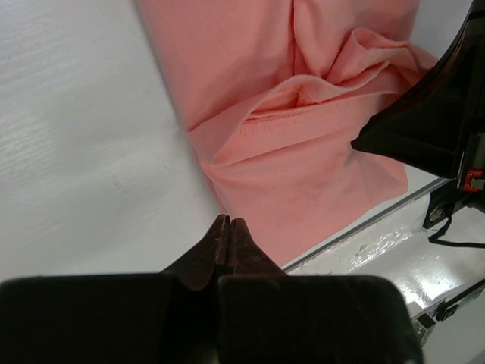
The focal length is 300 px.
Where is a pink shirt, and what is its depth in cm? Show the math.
Pixel: (302, 136)
Edge pixels: (189, 140), (423, 50)
Size in the image = √((423 − 189)² + (140 − 50)²) = 251 px
Actual size ≈ 16.9 cm
Distance from the camera = focal length × actual size ÷ size in the image = 300 × 16.9 ÷ 251 = 20.2 cm
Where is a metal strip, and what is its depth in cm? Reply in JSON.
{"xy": [364, 227], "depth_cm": 36.4}
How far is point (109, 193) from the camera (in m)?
0.190
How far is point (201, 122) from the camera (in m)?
0.184
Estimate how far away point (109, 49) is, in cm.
14.8
